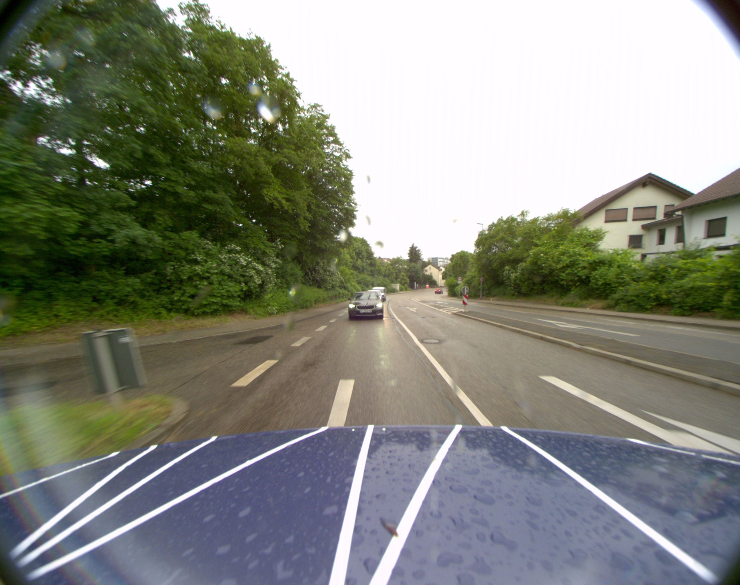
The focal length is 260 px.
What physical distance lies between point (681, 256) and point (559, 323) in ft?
28.8

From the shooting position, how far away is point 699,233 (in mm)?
20136

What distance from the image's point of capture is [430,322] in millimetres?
12334

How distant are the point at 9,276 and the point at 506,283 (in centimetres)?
3539

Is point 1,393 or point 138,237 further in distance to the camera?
point 138,237

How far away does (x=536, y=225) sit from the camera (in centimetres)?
2455

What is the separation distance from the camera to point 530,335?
26.8 ft

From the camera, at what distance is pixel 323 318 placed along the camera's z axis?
1561 cm

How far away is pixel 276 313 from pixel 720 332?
19.1 meters

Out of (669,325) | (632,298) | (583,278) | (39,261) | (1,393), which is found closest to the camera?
(1,393)

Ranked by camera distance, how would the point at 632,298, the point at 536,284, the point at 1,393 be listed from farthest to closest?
the point at 536,284 > the point at 632,298 > the point at 1,393

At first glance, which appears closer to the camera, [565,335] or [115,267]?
[565,335]

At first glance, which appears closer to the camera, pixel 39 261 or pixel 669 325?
pixel 39 261

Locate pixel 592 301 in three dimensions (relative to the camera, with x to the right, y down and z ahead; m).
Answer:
(14.97, 0.39, 17.63)

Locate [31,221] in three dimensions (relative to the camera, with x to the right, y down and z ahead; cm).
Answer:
(-830, -180, 634)

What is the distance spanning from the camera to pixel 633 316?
13.2 metres

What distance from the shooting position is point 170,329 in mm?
10217

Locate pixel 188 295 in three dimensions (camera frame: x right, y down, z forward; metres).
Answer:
(-7.77, -0.01, 11.03)

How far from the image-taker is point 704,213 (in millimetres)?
19761

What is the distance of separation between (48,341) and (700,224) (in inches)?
1482

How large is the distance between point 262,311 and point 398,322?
7.62 metres

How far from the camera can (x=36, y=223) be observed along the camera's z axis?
6.48m

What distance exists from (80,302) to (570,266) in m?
26.9
